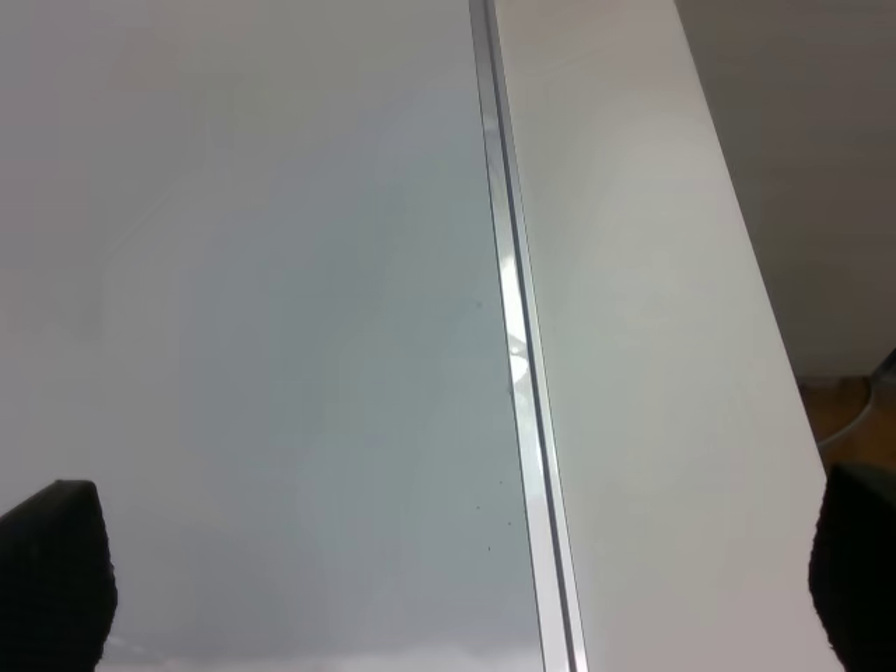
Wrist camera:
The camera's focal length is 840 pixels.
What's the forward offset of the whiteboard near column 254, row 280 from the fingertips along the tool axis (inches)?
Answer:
About 12.4 in.
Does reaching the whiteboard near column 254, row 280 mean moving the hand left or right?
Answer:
Looks like left.
